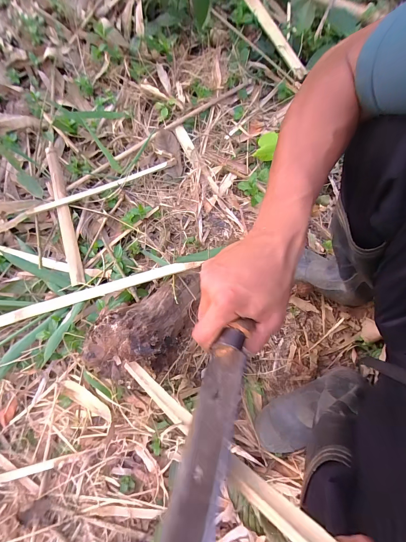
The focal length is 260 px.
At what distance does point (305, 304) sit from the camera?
2.059 feet

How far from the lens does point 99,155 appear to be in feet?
2.567

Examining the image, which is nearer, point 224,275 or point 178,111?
point 224,275

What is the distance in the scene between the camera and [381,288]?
41.5 centimetres

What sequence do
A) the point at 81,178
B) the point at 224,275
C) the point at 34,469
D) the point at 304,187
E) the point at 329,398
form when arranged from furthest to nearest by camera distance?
the point at 81,178
the point at 34,469
the point at 329,398
the point at 304,187
the point at 224,275

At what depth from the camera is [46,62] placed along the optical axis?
0.854m

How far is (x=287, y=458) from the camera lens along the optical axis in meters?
0.552

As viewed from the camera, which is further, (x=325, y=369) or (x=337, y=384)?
(x=325, y=369)

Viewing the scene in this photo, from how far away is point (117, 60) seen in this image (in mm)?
848

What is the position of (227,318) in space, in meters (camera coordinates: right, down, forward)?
(0.022, 0.042, 0.224)

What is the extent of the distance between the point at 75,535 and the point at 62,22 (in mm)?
1474

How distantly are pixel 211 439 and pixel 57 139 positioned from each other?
94.1cm

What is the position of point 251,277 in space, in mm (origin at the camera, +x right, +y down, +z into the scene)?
(44, 5, 228)

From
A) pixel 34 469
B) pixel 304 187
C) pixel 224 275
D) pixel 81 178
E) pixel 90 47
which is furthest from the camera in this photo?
pixel 90 47

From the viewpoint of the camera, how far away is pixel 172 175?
2.471 ft

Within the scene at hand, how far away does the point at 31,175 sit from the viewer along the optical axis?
733mm

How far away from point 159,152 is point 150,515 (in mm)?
885

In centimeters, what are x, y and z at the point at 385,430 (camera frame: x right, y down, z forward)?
(28.3, 24.7, 39.5)

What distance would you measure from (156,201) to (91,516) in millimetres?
739

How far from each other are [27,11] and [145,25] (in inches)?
17.35

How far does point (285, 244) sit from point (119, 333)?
0.280 m

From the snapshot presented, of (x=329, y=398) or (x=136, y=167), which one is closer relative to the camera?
(x=329, y=398)

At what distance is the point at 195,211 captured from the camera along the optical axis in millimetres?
709
